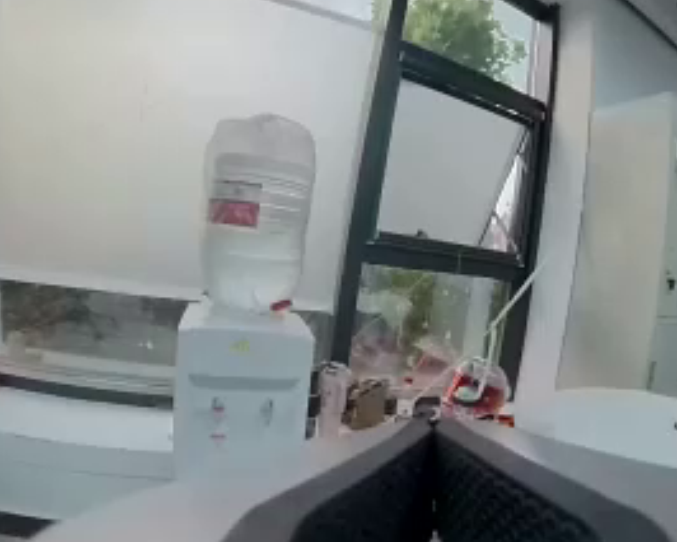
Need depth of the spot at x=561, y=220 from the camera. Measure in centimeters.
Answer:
155.9 cm
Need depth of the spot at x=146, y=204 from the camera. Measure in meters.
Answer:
1.317 m
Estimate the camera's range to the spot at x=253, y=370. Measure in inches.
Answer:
33.5 in
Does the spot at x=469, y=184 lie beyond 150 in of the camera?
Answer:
no
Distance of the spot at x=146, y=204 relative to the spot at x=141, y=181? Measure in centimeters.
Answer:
8.1 cm
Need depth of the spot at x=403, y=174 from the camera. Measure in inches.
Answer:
62.3 in
